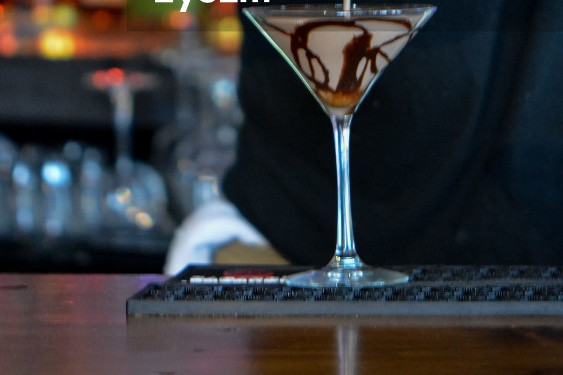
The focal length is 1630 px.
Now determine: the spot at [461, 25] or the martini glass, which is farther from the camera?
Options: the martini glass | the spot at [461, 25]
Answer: the spot at [461, 25]
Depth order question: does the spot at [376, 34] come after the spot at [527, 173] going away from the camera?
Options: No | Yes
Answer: No
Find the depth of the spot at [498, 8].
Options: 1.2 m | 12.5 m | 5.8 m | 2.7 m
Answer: 1.2 m
